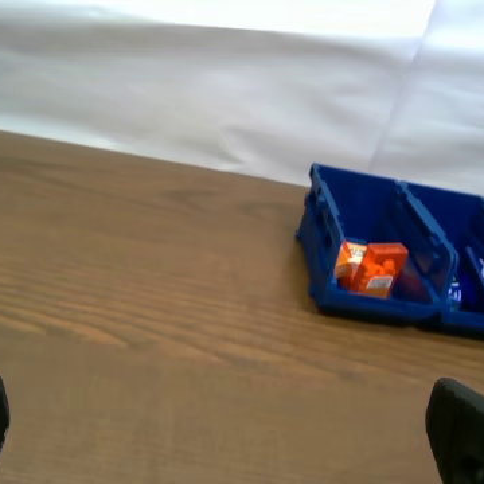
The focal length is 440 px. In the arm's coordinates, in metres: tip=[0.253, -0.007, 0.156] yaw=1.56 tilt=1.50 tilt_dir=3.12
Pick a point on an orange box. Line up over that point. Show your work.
Orange box: at (381, 268)
Where the gripper would land: below the picture
Offset right in the picture ≈ 0.156 m
Offset up in the picture ≈ 0.259 m
Picture right, in the arm's axes = (cos(yaw), sin(yaw)) = (cos(1.56), sin(1.56)) = (0.011, 1.000)
Picture up, in the arm's axes = (-sin(yaw), cos(yaw)) = (-1.000, 0.011)
Move = offset right * picture right + offset up * picture up = 0.156 * (0.011, 1.000) + 0.259 * (-1.000, 0.011) = (-0.257, 0.159) m
Target = tip + move = (0.253, -0.007) + (-0.257, 0.159) = (-0.004, 0.152) m
Distance to move = sqrt((-0.257)^2 + 0.159^2) = 0.302 m
Already lined up (within 0.02 m)? 0.302 >= 0.02, so no
